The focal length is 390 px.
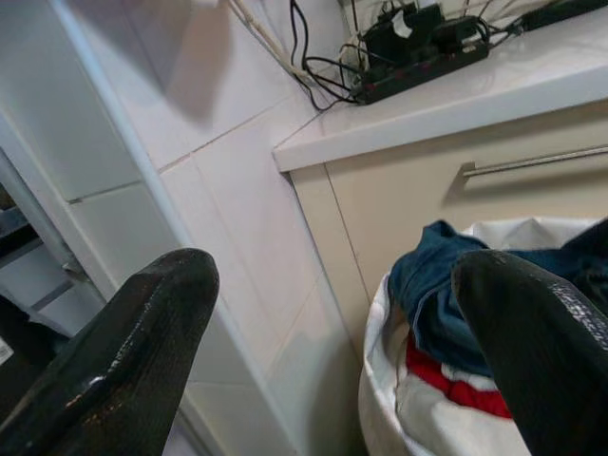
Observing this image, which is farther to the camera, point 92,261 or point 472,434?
point 92,261

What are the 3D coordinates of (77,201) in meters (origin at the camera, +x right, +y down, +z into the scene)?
(-0.228, -0.028, 0.376)

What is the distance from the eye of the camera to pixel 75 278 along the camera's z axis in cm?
41.9

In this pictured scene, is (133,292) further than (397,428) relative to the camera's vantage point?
No

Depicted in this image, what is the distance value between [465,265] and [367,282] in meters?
0.55

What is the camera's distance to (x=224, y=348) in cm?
44.1

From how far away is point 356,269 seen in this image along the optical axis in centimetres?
63.3

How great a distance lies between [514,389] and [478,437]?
0.876 ft

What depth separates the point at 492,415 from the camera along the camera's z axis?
307 mm

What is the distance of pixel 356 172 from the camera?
0.54 m

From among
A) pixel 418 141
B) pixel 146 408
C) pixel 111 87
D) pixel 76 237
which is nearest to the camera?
pixel 146 408

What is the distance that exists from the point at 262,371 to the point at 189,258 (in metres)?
0.41

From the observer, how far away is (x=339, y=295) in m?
0.67

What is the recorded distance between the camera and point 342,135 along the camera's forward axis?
515 mm

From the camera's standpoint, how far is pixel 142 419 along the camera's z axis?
0.207 feet

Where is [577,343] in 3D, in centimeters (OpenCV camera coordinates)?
(4.3, 1.8, 6.2)

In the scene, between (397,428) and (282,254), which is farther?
(282,254)

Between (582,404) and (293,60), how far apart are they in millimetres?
683

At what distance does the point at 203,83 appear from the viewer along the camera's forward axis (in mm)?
443

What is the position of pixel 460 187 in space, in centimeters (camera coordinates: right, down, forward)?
(19.5, -5.4, 49.0)

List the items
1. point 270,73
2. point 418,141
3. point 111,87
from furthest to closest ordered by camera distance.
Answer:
point 270,73
point 418,141
point 111,87

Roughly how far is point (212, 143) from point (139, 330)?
0.40 metres

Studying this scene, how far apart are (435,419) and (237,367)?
0.23m
